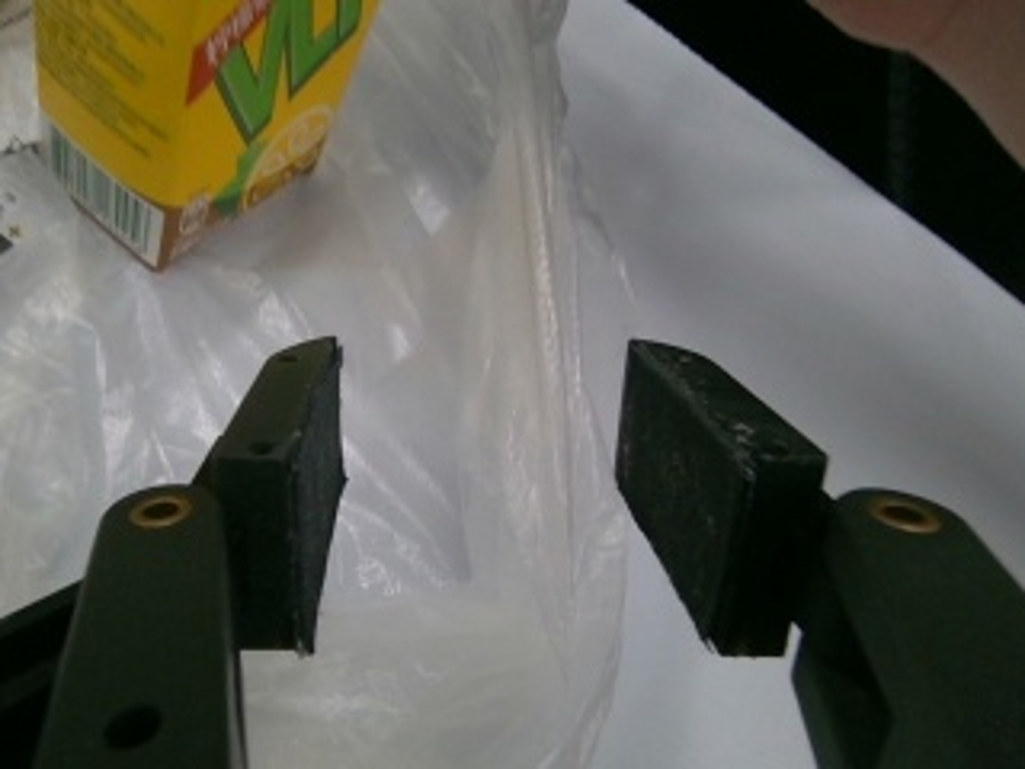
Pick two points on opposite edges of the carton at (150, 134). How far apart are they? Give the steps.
Real size ≈ 7.0 cm
Opposite edges: (43, 134), (328, 134)
Size in pixels = 328 − 43 = 285 px
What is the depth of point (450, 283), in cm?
20.7
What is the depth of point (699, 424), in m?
0.08
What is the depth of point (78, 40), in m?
0.13
